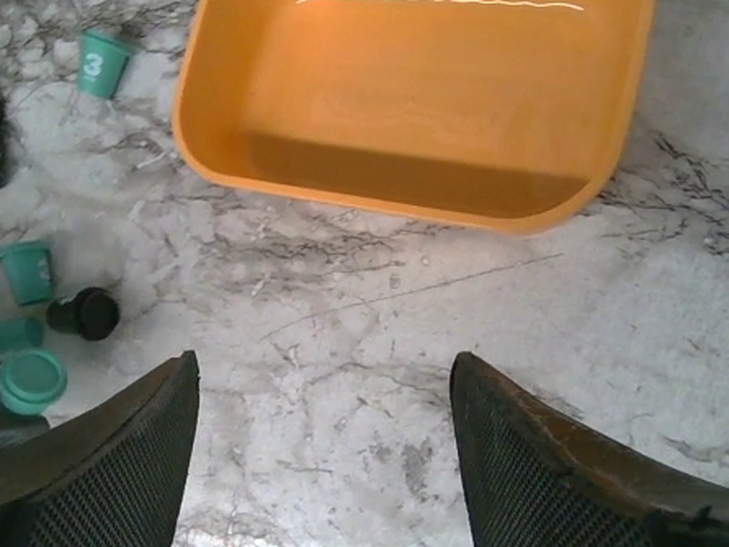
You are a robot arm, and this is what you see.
* **camera-to-point (370, 155) distance (cm):** 40
* **point (76, 353) vs point (177, 137) nearer:** point (177, 137)
* **point (23, 319) to point (177, 137) straight line (cm):** 19
* **point (23, 319) depth estimate (cm):** 44
* **point (275, 20) distance to camera (cm):** 43
* **point (196, 508) depth from viewpoint (cm):** 40
